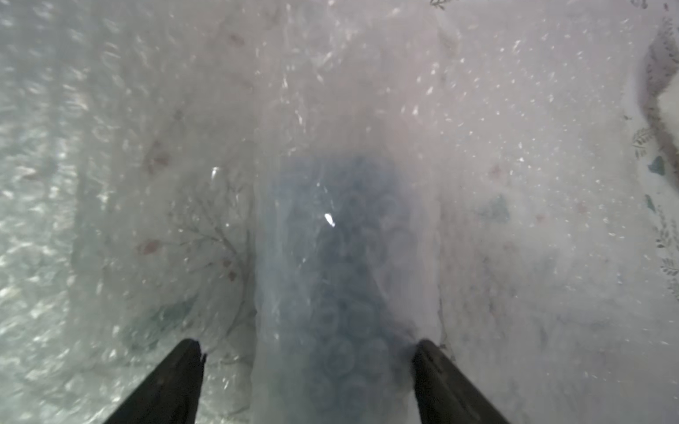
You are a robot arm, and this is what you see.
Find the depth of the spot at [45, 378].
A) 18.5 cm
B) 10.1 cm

B)

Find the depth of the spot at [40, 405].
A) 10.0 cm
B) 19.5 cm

A)

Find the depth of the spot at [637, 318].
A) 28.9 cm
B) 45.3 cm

A)

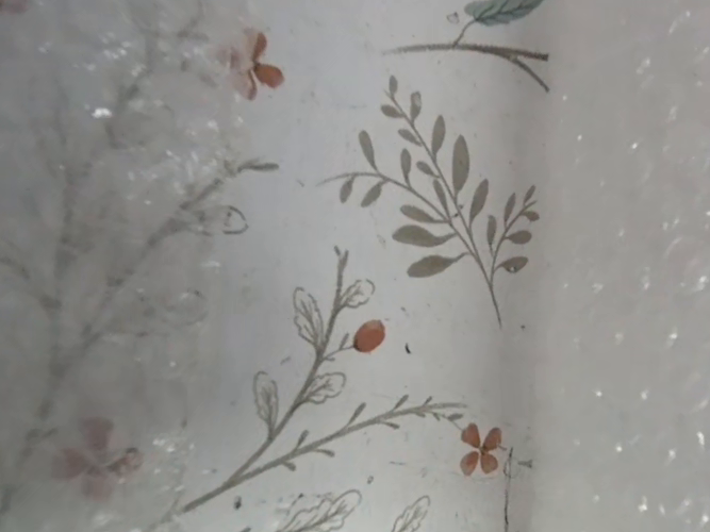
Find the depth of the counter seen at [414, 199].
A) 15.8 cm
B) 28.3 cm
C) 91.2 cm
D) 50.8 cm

A)

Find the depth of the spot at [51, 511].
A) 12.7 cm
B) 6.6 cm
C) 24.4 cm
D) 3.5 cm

A)

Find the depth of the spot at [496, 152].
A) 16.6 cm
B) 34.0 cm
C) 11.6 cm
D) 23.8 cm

A)

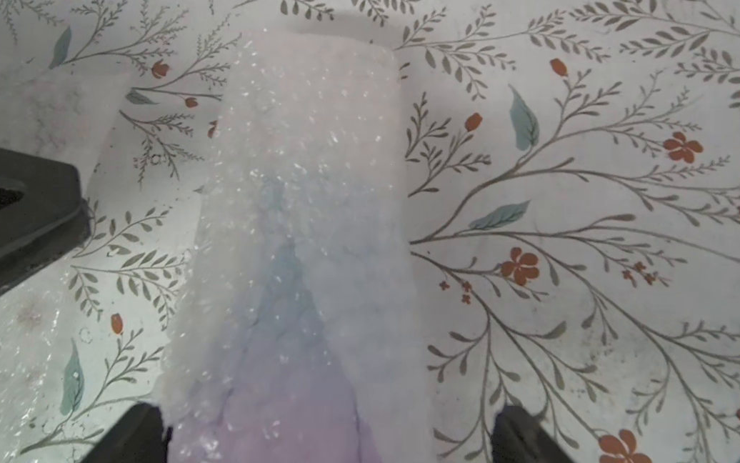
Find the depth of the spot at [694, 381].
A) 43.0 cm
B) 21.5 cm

B)

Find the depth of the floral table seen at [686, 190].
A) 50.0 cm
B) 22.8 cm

B)

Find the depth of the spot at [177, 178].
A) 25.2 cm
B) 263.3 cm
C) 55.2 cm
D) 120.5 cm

A)

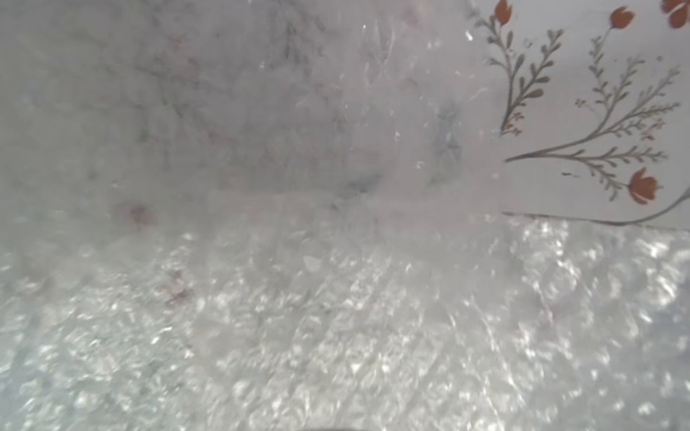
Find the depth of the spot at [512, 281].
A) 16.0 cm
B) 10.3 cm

A)

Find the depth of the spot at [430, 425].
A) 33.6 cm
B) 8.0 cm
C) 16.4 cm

C)

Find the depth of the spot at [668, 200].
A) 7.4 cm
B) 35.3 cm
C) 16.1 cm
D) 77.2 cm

C)

